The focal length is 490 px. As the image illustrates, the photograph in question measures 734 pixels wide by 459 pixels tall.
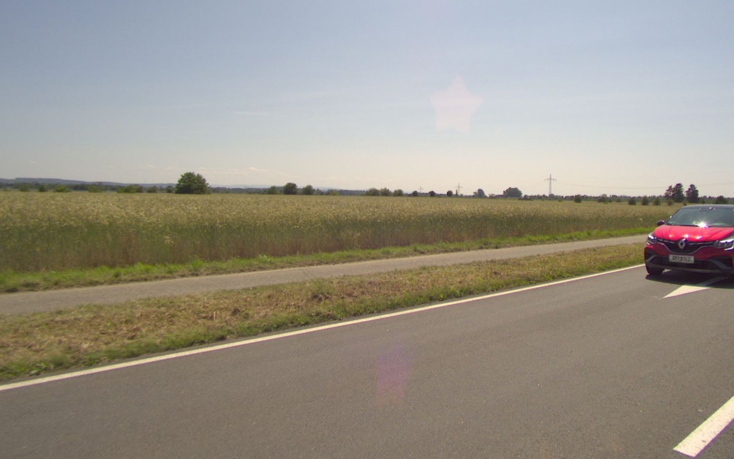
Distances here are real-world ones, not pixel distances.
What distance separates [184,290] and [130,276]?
1964mm

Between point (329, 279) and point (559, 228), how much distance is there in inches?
716

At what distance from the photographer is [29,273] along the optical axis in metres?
10.4

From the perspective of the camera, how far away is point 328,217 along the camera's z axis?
16198 mm

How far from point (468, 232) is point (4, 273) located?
49.7 feet

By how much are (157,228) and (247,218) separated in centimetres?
258

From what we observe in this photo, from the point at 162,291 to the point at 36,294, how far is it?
6.95ft

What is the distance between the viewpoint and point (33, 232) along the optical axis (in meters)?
11.3

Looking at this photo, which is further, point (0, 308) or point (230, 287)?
point (230, 287)

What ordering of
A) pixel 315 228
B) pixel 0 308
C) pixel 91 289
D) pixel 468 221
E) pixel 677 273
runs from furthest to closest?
pixel 468 221
pixel 315 228
pixel 677 273
pixel 91 289
pixel 0 308

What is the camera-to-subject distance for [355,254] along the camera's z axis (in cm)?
1419

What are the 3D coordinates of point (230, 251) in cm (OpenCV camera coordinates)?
(-375, 57, 1362)

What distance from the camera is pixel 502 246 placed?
1825cm

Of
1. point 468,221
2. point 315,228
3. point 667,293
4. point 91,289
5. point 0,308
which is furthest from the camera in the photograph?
point 468,221

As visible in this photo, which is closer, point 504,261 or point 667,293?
point 667,293

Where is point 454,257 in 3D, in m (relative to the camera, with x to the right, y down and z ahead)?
(2.66, 0.80, 14.62)

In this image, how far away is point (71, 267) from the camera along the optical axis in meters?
11.1

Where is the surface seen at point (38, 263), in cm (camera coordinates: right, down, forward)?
(-727, 70, 1118)

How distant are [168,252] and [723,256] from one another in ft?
40.7

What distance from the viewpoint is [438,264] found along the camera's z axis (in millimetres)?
11976

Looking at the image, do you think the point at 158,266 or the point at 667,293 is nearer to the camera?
the point at 667,293

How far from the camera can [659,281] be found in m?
9.74

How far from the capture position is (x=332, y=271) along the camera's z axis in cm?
1164
